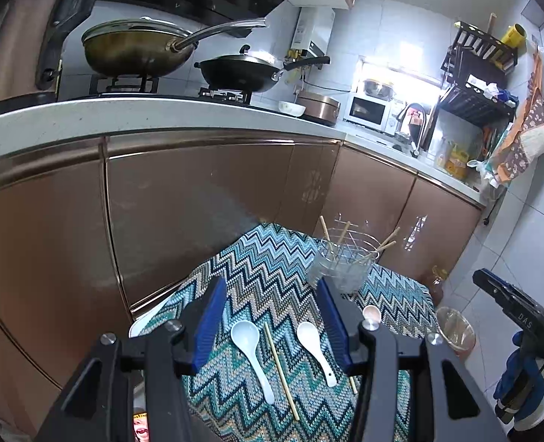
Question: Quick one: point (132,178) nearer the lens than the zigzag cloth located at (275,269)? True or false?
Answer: true

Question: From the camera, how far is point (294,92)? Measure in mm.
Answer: about 1556 millimetres

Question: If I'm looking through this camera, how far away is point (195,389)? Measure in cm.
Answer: about 24.7 centimetres

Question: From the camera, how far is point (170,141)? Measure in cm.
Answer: about 31.6 centimetres

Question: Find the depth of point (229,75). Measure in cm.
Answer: about 65.2 centimetres

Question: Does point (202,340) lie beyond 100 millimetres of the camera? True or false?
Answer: false

